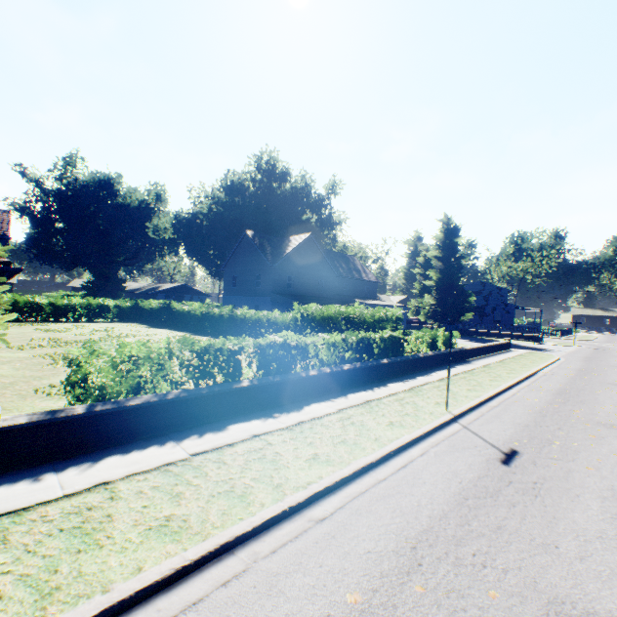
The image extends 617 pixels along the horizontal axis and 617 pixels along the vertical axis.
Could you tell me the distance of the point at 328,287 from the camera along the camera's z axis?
1568 inches

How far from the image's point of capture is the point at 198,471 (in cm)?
498

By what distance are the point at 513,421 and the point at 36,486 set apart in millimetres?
10244

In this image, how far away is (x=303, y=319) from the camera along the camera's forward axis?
765 inches

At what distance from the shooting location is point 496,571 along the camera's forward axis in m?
3.47

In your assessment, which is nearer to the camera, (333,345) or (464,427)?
(464,427)

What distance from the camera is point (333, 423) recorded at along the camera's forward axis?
289 inches

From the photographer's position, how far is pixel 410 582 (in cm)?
328

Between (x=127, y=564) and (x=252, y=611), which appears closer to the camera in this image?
(x=252, y=611)

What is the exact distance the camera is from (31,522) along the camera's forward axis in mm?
3670

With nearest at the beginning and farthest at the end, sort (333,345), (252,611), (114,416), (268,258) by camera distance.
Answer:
(252,611)
(114,416)
(333,345)
(268,258)

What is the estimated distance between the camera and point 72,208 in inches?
2222

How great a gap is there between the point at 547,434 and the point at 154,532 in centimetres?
859

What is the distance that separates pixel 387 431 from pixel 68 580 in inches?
224

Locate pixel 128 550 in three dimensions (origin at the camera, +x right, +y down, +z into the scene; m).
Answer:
(-1.94, 2.60, 3.35)

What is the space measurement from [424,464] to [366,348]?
6.93 metres

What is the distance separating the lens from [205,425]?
683 cm

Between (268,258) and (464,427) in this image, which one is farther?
(268,258)

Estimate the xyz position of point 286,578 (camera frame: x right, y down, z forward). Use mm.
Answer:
(-229, 2804, 3246)

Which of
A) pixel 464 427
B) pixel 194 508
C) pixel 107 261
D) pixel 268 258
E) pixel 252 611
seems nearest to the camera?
pixel 252 611

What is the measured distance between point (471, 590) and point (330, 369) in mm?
6984

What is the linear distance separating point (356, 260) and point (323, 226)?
8.01 m

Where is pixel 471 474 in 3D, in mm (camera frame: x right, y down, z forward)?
(2875, 2943, 5538)
